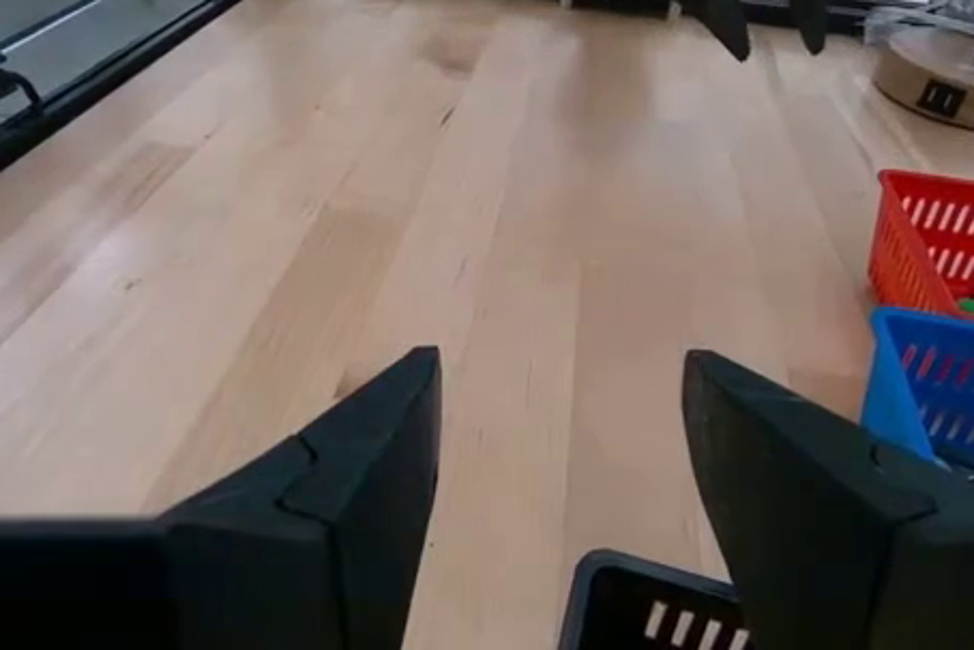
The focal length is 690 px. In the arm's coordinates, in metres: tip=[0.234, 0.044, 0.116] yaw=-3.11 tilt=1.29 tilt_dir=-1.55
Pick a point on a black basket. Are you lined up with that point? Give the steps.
Black basket: pixel (679, 618)
Where the gripper would land if it went straight down: below the image
Gap right in the image ~ 0.038 m
Gap up in the image ~ 0.008 m
Image right, in the arm's axes = (cos(yaw), sin(yaw)) = (cos(-3.11), sin(-3.11)) = (-1.000, -0.032)
Image up, in the arm's axes = (-sin(yaw), cos(yaw)) = (0.032, -1.000)
Move = gap right * image right + gap up * image up = 0.038 * (-1.000, -0.032) + 0.008 * (0.032, -1.000) = (-0.038, -0.009) m
New position = tip + move = (0.234, 0.044) + (-0.038, -0.009) = (0.196, 0.035) m
Length of the move = sqrt((-0.038)**2 + (-0.009)**2) = 0.039 m
Lined up (within 0.02 m)? 0.039 >= 0.02, so no
